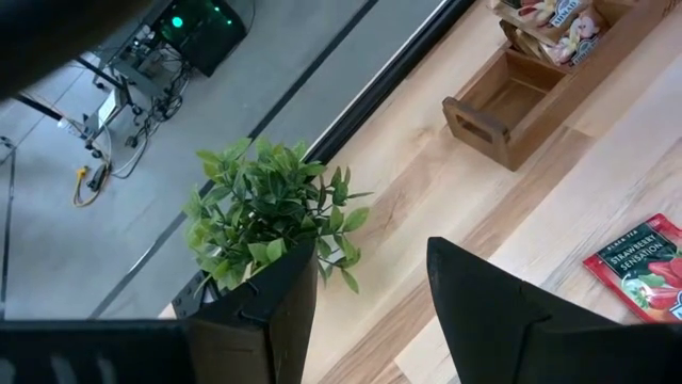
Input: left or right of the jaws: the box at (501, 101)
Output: right
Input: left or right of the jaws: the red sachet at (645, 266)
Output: right
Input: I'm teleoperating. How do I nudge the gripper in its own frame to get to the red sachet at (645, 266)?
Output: 8.2 in to the right, 3.1 in down, 4.7 in forward
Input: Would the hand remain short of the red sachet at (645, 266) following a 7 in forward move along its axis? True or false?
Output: false
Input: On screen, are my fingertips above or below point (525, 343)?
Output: above
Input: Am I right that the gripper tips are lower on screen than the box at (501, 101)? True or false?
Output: true
